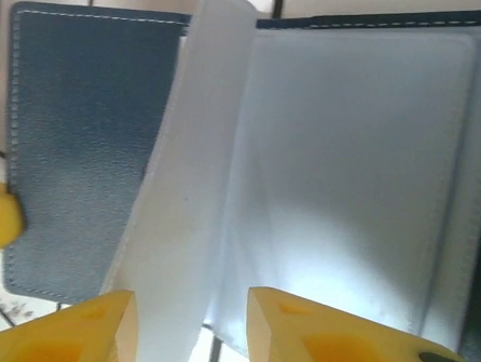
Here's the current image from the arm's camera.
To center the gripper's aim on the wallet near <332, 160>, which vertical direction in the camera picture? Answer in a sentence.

In the camera picture, the vertical way to aim at the wallet near <332, 160> is up.

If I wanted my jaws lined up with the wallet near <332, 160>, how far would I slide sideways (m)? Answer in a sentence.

For the fingers to line up with the wallet near <332, 160>, the hand should shift 0.039 metres right.

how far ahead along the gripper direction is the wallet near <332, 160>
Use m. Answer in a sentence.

Measured along the approach axis, the fingertips are short of the wallet near <332, 160> by 0.036 metres.

